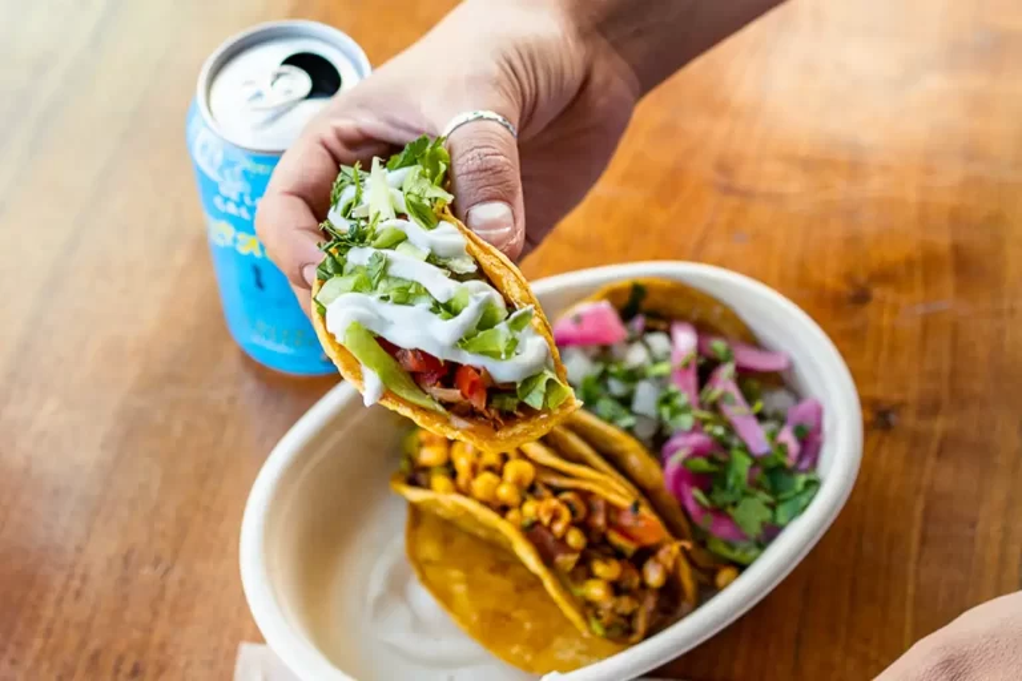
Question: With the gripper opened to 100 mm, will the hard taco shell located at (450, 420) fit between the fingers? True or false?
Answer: true

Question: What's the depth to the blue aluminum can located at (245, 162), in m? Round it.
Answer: 0.54 m

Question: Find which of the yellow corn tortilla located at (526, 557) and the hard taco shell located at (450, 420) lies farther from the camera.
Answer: the yellow corn tortilla

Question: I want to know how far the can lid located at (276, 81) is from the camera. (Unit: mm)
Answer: 545 mm

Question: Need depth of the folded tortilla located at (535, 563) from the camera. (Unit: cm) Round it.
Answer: 57 cm

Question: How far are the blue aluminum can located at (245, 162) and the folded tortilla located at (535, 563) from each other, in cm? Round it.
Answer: 17 cm

